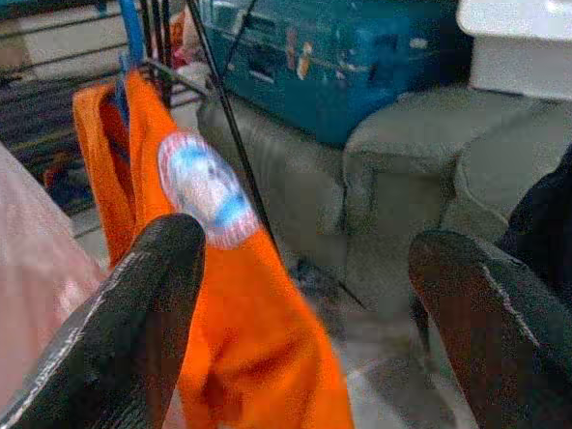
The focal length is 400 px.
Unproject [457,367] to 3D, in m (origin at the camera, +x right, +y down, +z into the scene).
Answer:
(0.036, 0.032, 0.082)

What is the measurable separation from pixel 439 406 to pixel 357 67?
26.70 inches

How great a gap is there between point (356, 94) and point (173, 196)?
0.53 meters

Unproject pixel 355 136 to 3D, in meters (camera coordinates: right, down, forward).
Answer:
(0.120, -0.136, 0.682)

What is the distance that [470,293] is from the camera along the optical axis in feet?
0.25

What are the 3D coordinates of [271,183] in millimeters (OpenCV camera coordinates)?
(-35, -76, 949)

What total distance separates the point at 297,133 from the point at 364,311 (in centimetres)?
45.7

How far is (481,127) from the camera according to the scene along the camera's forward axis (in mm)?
594

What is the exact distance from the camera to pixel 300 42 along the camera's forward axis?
0.73 meters

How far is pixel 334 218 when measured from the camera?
81.4 centimetres

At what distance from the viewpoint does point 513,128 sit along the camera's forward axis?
0.58 meters

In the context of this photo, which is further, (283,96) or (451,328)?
(283,96)

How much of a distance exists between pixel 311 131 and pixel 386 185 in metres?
0.21

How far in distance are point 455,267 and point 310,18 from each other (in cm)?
72.1

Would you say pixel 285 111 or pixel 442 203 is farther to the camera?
pixel 285 111

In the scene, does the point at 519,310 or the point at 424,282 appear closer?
the point at 519,310

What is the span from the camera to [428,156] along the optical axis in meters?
0.59

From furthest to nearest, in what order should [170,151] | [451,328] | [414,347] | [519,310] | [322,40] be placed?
1. [414,347]
2. [322,40]
3. [170,151]
4. [451,328]
5. [519,310]

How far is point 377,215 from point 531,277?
67.0 centimetres

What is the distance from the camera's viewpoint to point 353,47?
654mm

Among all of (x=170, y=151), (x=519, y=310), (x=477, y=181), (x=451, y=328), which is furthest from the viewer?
(x=477, y=181)

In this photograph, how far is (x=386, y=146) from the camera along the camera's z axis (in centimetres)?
63.6

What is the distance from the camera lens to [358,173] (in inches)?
27.88
